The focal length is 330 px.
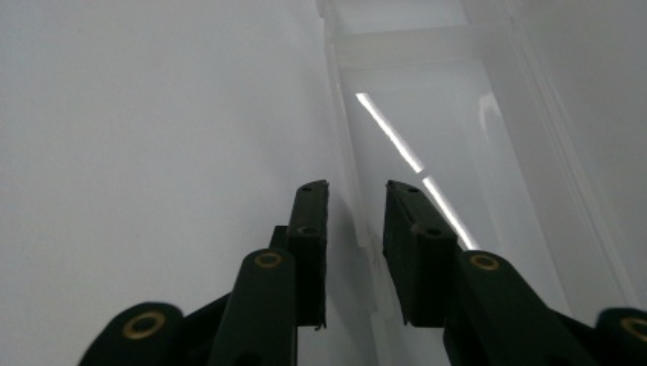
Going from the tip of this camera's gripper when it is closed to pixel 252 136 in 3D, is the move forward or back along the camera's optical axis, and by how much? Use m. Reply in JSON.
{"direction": "forward", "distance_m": 0.018}

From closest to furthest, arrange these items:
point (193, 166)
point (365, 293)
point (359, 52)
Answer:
point (365, 293), point (193, 166), point (359, 52)

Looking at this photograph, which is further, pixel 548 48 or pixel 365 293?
pixel 548 48

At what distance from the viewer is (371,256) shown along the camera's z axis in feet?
0.325

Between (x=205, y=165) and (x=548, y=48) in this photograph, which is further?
(x=548, y=48)

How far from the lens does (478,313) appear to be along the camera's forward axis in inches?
2.17

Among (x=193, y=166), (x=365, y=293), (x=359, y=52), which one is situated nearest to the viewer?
(x=365, y=293)

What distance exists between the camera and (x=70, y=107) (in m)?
0.132

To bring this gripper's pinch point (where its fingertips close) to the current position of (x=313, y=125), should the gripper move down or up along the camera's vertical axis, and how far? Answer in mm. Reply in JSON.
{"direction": "up", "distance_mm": 29}

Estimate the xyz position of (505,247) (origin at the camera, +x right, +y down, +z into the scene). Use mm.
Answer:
(67, 24, 121)

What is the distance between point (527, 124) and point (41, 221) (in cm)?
19.0

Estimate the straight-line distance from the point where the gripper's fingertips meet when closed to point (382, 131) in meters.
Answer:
0.038

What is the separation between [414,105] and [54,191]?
0.467 ft

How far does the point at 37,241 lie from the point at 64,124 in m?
0.046

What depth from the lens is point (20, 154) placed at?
0.125 metres

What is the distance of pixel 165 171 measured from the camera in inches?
4.89

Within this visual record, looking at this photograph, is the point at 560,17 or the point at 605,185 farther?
the point at 560,17

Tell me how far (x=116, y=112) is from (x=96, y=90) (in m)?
0.014

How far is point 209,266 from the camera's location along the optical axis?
114 millimetres

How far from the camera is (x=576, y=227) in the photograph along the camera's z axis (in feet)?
0.361

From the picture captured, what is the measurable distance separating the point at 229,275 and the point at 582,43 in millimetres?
183

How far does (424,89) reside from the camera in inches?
5.57

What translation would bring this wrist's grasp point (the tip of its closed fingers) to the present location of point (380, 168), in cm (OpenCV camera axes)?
(1.4, -1.2, 1.7)

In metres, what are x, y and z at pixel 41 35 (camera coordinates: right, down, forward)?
(-0.122, -0.064, 0.143)

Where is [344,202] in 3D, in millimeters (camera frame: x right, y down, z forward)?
(7, 6, 106)

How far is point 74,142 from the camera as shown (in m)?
0.127

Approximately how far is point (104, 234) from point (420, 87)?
13.5 cm
